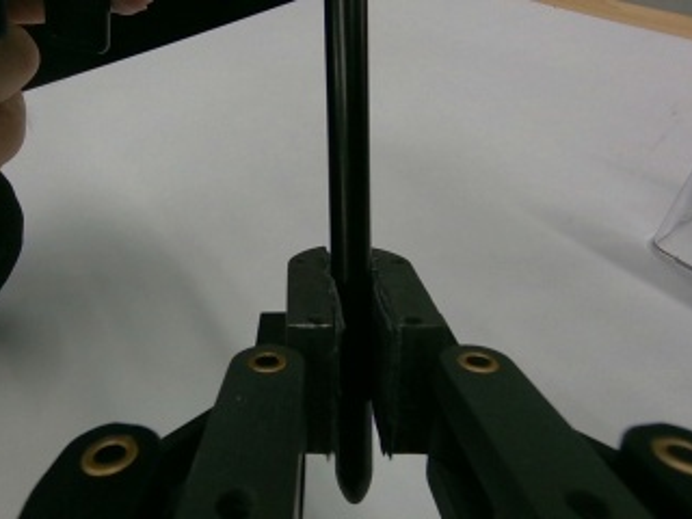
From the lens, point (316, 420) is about 77 mm away.
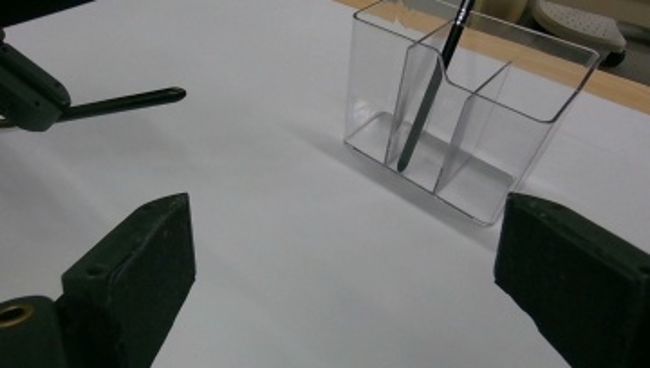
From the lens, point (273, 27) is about 450 mm away.
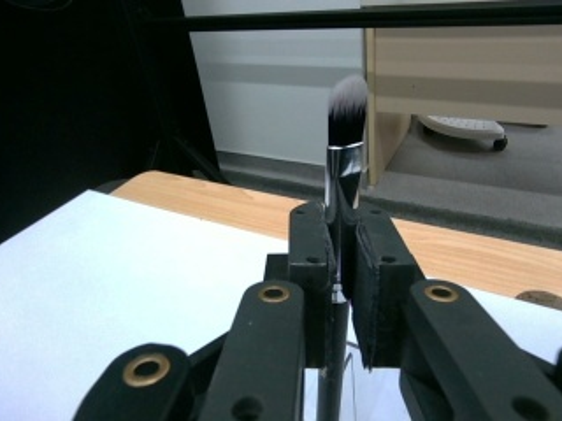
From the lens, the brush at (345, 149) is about 101 mm away.
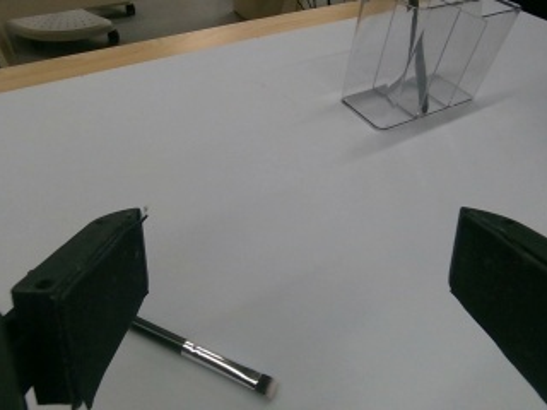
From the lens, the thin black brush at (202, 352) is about 182 mm away.
